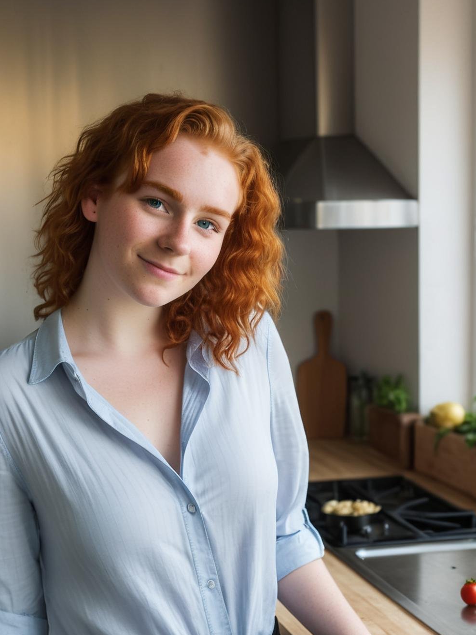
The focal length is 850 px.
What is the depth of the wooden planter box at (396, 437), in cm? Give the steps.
Edge pixels: (405, 412), (405, 469)
Real size ≈ 16.2 cm
Size in the image = 469 - 412 = 57 px
Distance = focal length × real size / size in the image = 850 × 16.2 / 57 = 241.6 cm
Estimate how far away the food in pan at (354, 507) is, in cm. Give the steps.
Edge pixels: (322, 508), (380, 508)
Real size ≈ 13.4 cm
Size in the image = 380 - 322 = 58 px
Distance = focal length × real size / size in the image = 850 × 13.4 / 58 = 196.4 cm
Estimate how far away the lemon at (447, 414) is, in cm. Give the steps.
Edge pixels: (428, 415), (465, 415)
Real size ≈ 9.9 cm
Size in the image = 465 - 428 = 37 px
Distance = focal length × real size / size in the image = 850 × 9.9 / 37 = 227.4 cm
